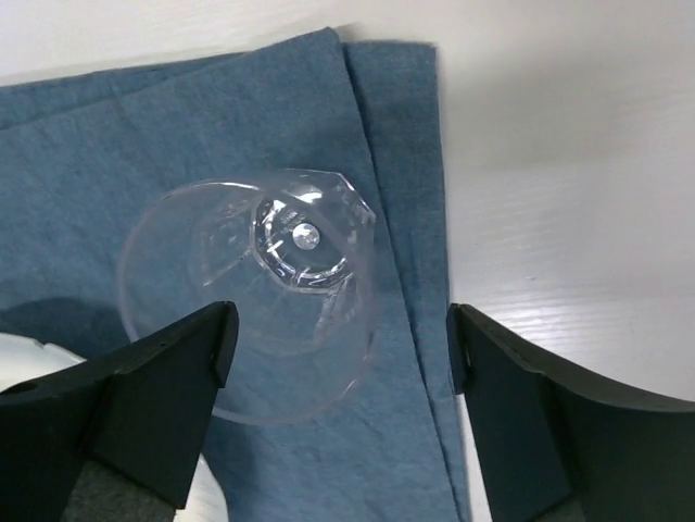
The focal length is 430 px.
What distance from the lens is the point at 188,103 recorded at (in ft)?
0.626

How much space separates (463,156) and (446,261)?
0.166ft

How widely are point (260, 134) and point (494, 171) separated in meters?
0.108

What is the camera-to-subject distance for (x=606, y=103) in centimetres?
17.9

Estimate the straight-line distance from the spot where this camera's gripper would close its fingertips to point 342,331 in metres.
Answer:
0.075

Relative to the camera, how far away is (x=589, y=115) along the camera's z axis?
181mm

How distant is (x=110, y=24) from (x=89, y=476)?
194mm

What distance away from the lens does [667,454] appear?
49 millimetres

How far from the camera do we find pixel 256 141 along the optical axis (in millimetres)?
194

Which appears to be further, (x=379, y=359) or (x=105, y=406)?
(x=379, y=359)

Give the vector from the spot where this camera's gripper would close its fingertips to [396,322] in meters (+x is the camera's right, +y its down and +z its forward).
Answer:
(0.026, 0.014, 0.070)

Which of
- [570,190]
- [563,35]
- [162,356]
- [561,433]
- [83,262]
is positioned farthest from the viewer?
[83,262]

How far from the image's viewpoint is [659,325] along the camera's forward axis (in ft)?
0.689

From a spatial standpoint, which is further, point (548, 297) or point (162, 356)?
point (548, 297)

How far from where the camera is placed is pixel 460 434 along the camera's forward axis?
24.2 centimetres

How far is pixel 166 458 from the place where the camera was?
103mm

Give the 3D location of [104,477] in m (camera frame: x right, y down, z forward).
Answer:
(-0.047, 0.041, 0.078)

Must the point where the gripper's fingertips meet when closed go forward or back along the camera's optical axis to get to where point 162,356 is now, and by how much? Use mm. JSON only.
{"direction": "back", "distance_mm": 50}

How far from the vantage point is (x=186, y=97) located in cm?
19.0

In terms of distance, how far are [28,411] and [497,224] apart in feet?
0.606

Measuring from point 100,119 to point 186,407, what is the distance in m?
0.153

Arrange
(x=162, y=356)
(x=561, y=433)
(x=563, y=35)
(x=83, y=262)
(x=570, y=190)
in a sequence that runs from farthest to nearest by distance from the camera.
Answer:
(x=83, y=262)
(x=570, y=190)
(x=563, y=35)
(x=162, y=356)
(x=561, y=433)

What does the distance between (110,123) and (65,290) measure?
3.85 inches

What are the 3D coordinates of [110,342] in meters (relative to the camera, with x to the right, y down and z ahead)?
(-0.141, 0.048, 0.241)

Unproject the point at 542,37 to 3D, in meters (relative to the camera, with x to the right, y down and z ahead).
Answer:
(0.076, -0.090, 0.173)

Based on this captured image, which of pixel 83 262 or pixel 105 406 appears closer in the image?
pixel 105 406

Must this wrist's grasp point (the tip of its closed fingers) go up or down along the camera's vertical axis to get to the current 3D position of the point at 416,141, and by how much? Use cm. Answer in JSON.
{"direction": "up", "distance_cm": 7.1}
